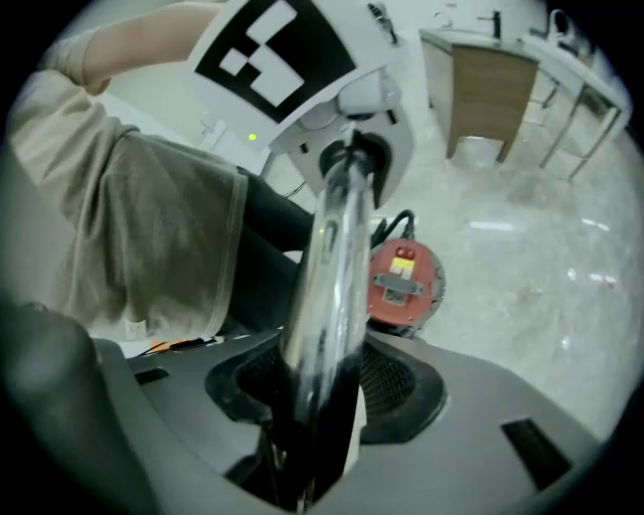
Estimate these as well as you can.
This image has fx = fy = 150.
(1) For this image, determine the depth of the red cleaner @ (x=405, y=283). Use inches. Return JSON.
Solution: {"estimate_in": 14.5}
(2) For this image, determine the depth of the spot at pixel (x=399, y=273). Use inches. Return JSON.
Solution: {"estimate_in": 16.3}
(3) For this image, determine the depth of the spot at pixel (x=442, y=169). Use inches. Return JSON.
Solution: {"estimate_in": 30.9}
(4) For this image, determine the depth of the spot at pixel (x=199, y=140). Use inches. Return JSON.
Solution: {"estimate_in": 49.6}
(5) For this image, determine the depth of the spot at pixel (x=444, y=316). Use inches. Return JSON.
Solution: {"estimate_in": 25.0}
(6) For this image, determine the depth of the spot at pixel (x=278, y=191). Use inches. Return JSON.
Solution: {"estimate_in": 59.9}
